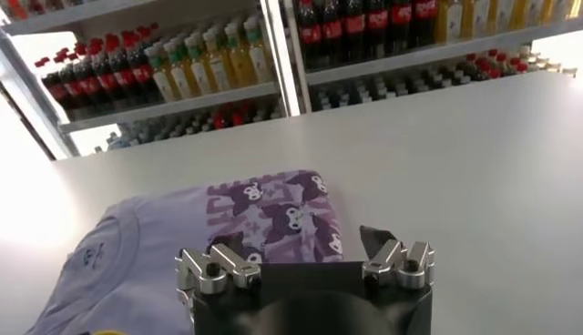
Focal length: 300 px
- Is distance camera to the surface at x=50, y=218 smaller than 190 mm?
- no
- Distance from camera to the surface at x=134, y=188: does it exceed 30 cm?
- yes
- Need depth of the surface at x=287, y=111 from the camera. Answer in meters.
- roughly 0.981 m
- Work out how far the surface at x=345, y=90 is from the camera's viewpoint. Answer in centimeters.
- roughly 123.4 cm
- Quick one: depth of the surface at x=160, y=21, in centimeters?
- roughly 128.1 cm
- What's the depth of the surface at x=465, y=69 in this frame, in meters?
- roughly 1.118 m
